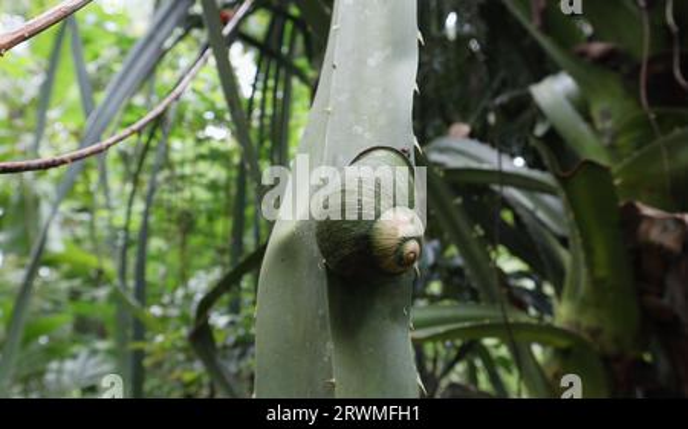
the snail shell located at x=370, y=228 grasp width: 4 centimetres
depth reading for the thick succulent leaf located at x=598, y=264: 77 centimetres
